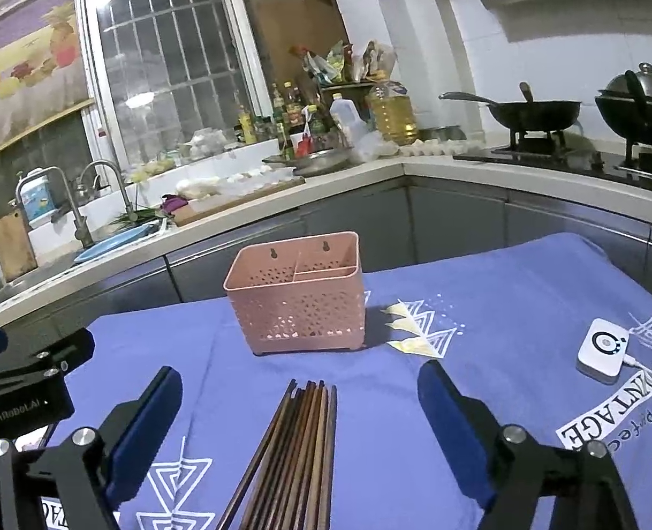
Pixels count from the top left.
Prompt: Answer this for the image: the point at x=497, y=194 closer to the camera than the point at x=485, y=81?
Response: Yes.

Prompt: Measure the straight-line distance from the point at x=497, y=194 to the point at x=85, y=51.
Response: 62.9 in.

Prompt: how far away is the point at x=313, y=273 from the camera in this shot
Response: 16.5 in.

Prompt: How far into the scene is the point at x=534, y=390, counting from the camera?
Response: 10.7 in.

